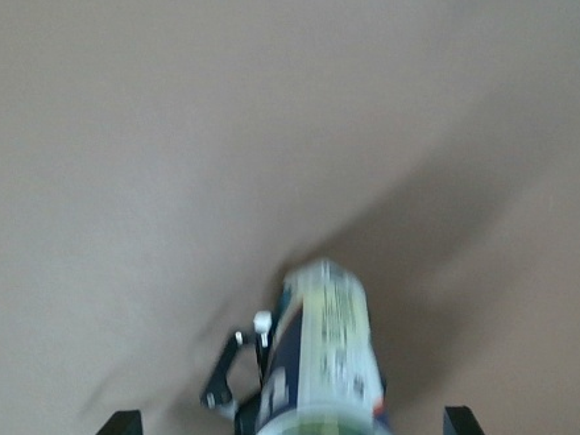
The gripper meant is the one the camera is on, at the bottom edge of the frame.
- forward reach from fingertips to the can: 9.9cm
- gripper lateral delta to the can: Right 0.5cm
